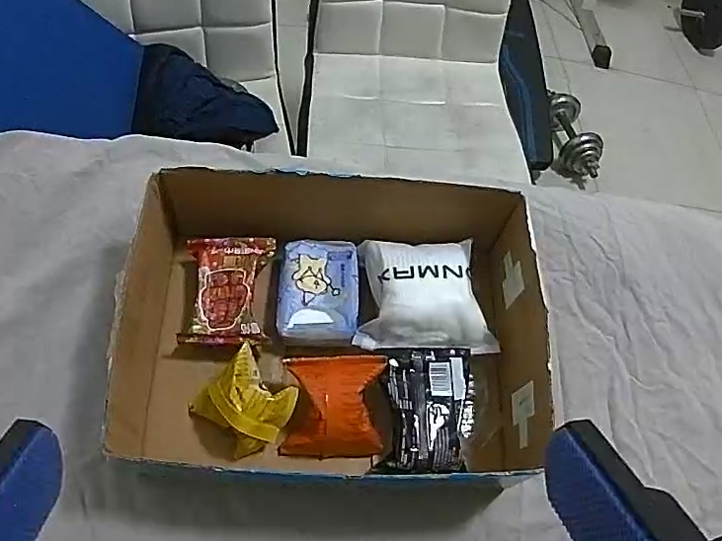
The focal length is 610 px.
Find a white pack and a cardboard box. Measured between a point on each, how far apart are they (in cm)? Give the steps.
White pack: at (425, 297), depth ≈ 51.3 cm
Cardboard box: at (156, 373), depth ≈ 53.2 cm
Difference across the image ≈ 24.7 cm
Depth difference = 53.2 − 51.3 = 1.9 cm
Total distance = √(difference across the image² + depth difference²) = √(24.7² + 1.9²) = 24.8 cm
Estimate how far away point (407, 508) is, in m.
0.48
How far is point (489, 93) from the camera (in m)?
1.17
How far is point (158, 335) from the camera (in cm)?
54.5
